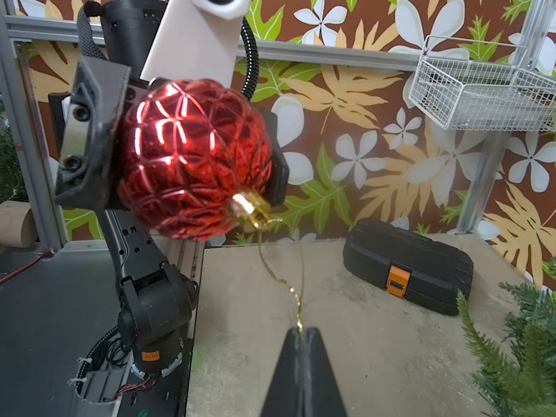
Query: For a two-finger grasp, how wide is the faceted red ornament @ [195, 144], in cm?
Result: Roughly 4.7 cm.
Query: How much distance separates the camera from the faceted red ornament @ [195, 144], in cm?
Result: Depth: 9.6 cm.
